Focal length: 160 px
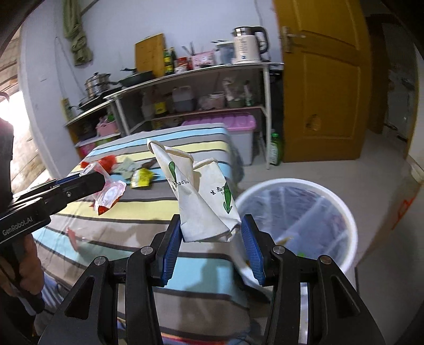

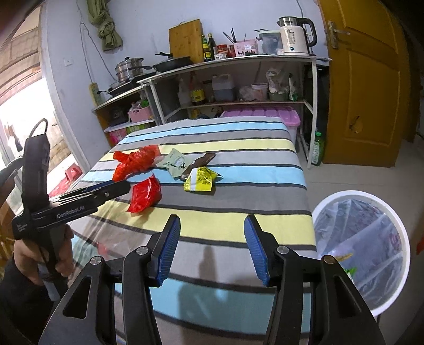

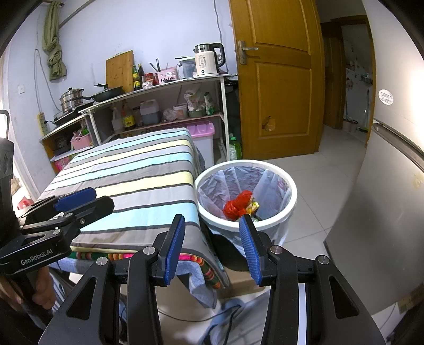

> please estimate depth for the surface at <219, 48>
84 cm
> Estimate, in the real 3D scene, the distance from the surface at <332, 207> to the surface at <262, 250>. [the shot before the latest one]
26 cm
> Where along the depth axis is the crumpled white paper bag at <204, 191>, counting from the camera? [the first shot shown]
11 cm
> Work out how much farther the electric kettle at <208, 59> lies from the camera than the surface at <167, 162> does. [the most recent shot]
42 cm
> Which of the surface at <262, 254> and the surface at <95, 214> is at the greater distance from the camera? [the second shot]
The surface at <95, 214>
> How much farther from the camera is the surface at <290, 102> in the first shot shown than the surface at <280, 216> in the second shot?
68 cm
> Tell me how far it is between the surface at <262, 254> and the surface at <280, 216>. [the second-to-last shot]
13 cm
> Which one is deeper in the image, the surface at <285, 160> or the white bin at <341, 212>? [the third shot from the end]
The surface at <285, 160>
